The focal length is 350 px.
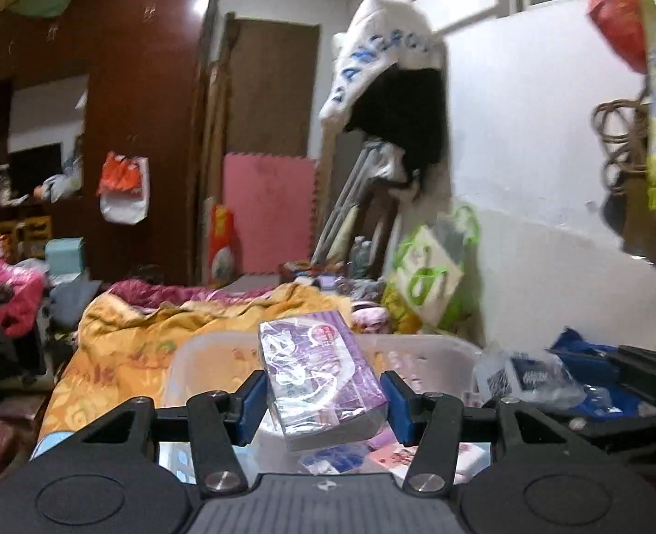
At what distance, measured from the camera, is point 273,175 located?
103.46 inches

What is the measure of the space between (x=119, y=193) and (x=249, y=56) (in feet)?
4.77

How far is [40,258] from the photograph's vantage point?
1.84 metres

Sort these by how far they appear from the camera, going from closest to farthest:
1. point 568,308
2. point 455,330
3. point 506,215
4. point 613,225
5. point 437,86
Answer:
point 613,225 < point 568,308 < point 506,215 < point 455,330 < point 437,86

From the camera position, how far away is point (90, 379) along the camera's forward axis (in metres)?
0.72

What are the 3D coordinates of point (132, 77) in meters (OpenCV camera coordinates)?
(-1.250, -1.271, 1.748)

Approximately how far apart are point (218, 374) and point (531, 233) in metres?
0.87

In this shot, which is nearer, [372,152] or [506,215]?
[506,215]

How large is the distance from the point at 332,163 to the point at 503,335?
2187 millimetres

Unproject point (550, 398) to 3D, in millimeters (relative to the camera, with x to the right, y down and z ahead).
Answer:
(103, 57, 127)

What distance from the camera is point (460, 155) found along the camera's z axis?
3.746ft

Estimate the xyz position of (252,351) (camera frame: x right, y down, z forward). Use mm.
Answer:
(-66, 73, 290)

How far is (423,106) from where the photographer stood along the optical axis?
1174 millimetres

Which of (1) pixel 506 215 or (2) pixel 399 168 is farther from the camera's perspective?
(2) pixel 399 168

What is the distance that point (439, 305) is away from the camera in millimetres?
979

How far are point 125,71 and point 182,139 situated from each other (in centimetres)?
66.7

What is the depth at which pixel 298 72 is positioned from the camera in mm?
2477

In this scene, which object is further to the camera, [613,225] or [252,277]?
[252,277]

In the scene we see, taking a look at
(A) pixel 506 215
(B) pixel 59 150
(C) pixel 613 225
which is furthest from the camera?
(B) pixel 59 150

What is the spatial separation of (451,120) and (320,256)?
106.1 cm

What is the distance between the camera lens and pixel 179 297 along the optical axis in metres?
1.12

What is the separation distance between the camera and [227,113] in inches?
96.09

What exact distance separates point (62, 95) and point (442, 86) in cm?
278.6
